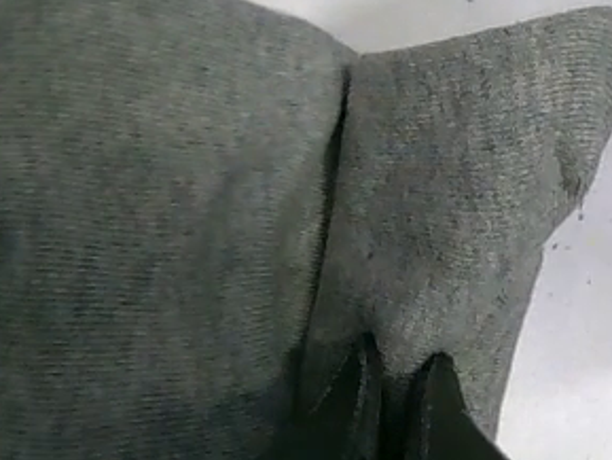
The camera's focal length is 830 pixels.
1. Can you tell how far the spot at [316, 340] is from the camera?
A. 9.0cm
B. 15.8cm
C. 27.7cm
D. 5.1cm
B
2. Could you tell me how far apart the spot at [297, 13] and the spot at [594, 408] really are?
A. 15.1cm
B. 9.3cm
A
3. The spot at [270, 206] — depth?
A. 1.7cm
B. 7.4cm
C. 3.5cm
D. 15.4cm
D
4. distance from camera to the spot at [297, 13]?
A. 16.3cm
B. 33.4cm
A
